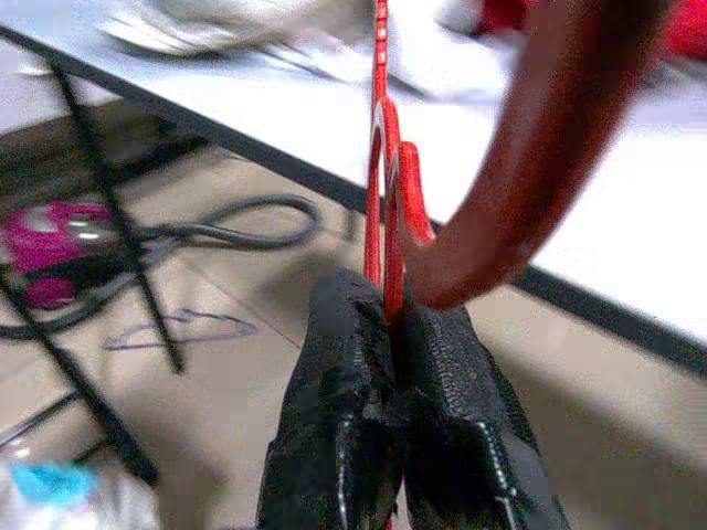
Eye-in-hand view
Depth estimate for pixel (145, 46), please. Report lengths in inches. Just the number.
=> 12.9
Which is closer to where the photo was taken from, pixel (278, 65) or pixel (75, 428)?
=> pixel (278, 65)
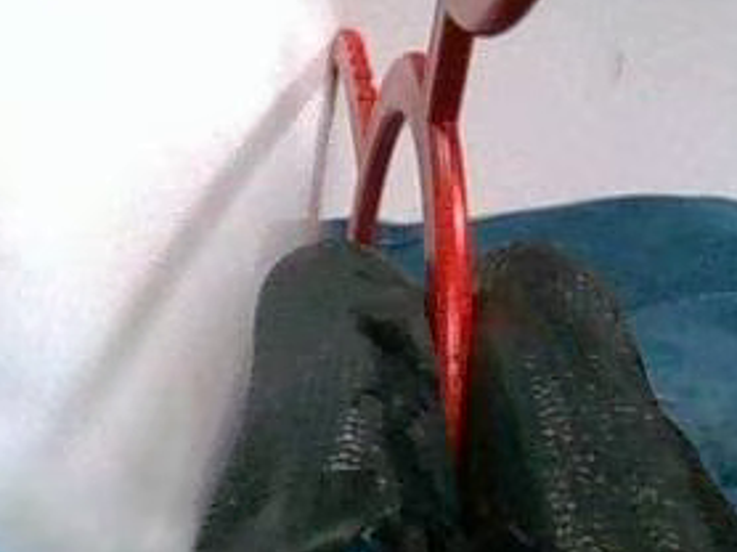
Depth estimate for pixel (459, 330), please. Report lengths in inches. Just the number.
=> 3.1
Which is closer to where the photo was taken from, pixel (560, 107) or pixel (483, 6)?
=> pixel (483, 6)
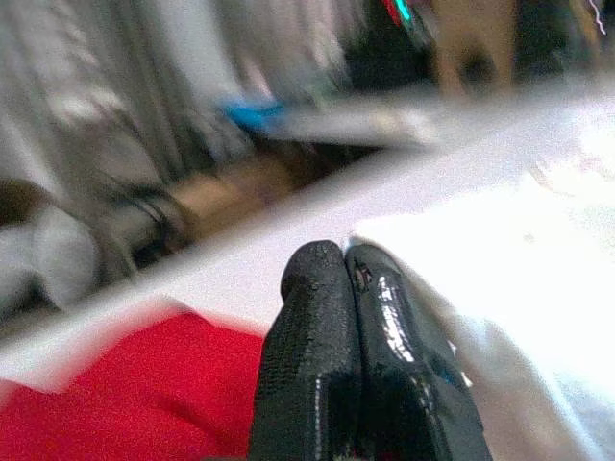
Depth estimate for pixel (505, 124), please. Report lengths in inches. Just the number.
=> 32.0
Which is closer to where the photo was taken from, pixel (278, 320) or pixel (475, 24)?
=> pixel (278, 320)
